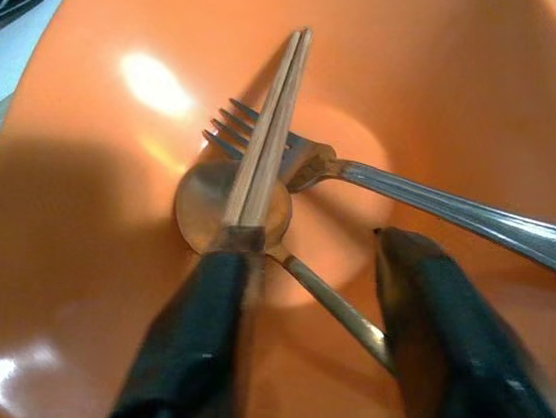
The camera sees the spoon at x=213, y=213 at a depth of 15.4cm.
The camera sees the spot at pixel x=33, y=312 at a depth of 12.5cm.
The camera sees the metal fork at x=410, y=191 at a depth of 11.7cm.
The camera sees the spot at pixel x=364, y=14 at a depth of 15.7cm.
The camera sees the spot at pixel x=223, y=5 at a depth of 16.6cm.
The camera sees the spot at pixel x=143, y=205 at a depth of 16.6cm.
